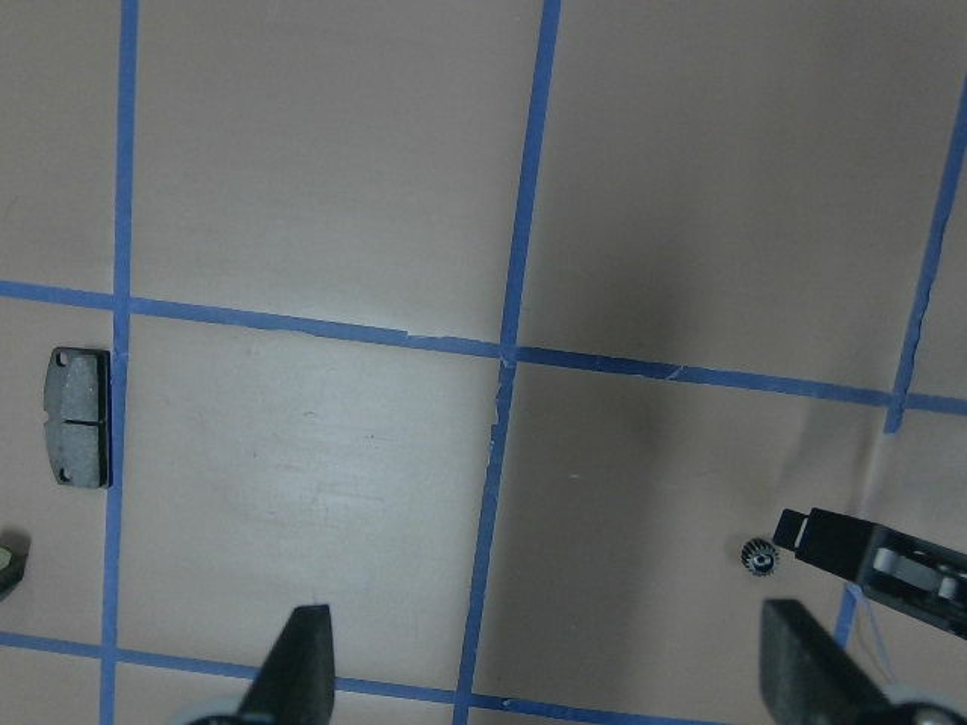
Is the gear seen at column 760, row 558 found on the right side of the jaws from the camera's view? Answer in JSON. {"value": true}
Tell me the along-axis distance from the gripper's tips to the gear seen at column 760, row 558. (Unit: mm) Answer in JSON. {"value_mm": 280}
